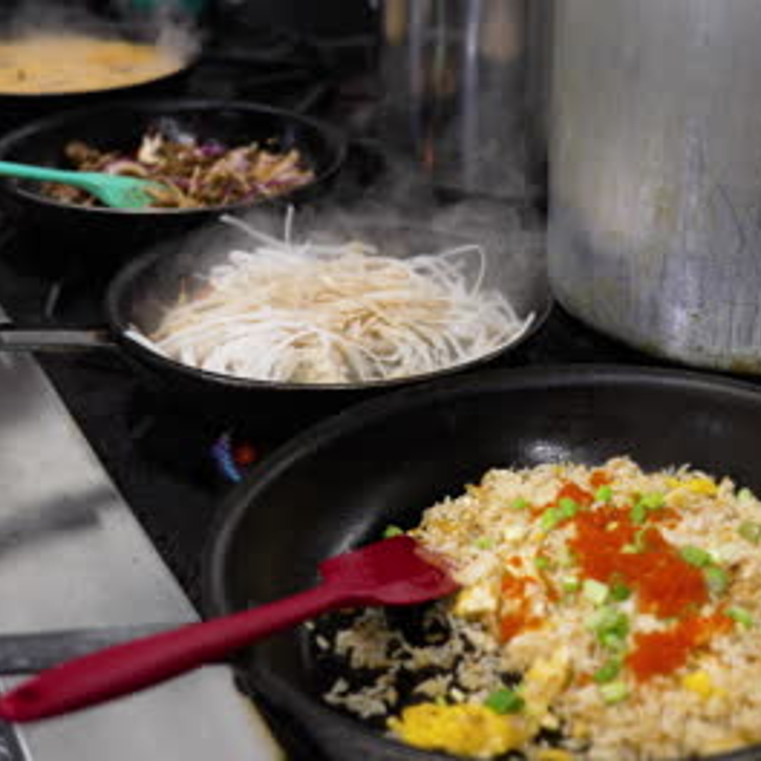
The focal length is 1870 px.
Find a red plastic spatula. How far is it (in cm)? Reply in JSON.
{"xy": [226, 635], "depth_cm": 92.4}
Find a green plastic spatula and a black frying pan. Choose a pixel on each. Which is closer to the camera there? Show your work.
Green plastic spatula: pixel (79, 180), depth ~ 150.8 cm
Black frying pan: pixel (125, 136), depth ~ 169.6 cm
Comparison: 150.8 < 169.6
Closer to the camera: green plastic spatula
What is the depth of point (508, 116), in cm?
149.6
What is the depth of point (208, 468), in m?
1.220
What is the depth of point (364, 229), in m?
1.462
